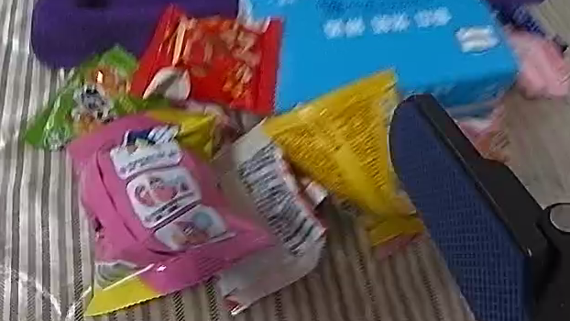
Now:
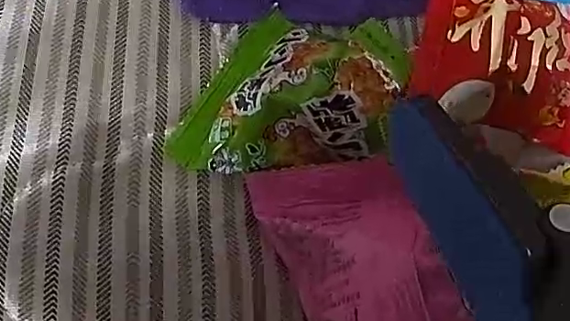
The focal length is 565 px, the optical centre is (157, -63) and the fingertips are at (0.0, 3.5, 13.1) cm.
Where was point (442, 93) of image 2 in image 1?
[151, 82]
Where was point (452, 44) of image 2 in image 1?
[159, 54]
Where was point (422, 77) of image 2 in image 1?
[141, 75]
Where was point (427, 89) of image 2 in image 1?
[143, 81]
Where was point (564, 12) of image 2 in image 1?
[263, 25]
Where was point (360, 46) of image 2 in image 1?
[107, 63]
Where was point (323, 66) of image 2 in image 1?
[87, 76]
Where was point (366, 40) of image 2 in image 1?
[111, 59]
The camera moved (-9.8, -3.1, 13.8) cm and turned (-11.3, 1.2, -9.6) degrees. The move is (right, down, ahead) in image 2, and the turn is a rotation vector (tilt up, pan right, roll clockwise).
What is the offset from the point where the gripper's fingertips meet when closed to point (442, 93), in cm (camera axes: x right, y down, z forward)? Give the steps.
In image 1: (151, 82)
Lens distortion: too large to triangulate
Depth ≈ 14.3 cm
Right of the camera ≈ 8.2 cm
Down from the camera ≈ 4.5 cm
Offset = (right, down, depth) - fingertips = (8.2, 4.5, 14.3) - (0.0, 3.5, 13.1) = (8.2, 1.0, 1.2) cm
Between the fingers? no
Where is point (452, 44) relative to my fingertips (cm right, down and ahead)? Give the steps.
In image 1: (159, 54)
Lens distortion: too large to triangulate
Depth ≈ 14.9 cm
Right of the camera ≈ 8.8 cm
Down from the camera ≈ 3.2 cm
Offset = (right, down, depth) - fingertips = (8.8, 3.2, 14.9) - (0.0, 3.5, 13.1) = (8.8, -0.3, 1.8) cm
Between the fingers? no
